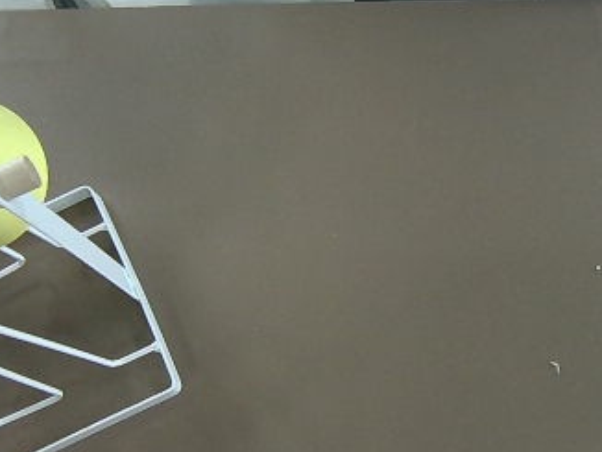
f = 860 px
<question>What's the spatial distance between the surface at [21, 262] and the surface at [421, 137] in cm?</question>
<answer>24.2 cm.</answer>
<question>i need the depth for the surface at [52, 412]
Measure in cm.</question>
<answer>49.0 cm.</answer>
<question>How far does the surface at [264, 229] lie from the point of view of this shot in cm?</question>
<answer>50.9 cm.</answer>
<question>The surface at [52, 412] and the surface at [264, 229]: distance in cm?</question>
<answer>15.4 cm.</answer>
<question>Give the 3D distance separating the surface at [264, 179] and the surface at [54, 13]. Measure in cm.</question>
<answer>17.4 cm.</answer>
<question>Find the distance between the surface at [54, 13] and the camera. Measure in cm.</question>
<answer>56.7 cm.</answer>
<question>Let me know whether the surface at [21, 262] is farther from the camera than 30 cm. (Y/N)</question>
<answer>Y.</answer>
